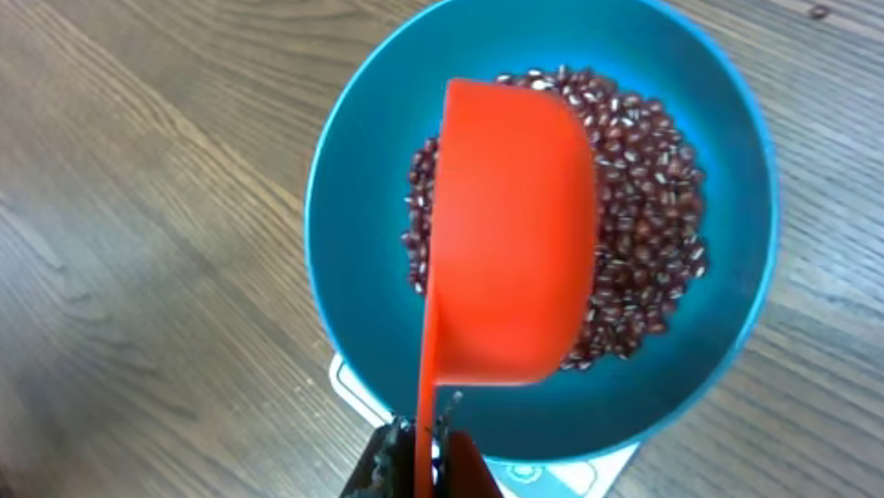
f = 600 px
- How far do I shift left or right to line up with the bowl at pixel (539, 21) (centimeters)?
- right 3.7 centimeters
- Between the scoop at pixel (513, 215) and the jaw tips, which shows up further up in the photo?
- the scoop at pixel (513, 215)
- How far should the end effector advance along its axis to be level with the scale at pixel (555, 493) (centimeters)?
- 12.8 centimeters
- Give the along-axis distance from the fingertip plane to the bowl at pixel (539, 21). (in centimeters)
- 16.5 centimeters
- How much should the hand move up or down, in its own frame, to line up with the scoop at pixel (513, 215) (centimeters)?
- up 3.5 centimeters
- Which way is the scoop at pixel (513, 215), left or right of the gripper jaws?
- right
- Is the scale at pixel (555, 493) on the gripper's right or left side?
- right
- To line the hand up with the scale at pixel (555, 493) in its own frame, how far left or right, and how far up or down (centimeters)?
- right 5.3 centimeters / down 14.7 centimeters
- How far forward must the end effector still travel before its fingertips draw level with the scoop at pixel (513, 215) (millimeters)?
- 18 millimeters
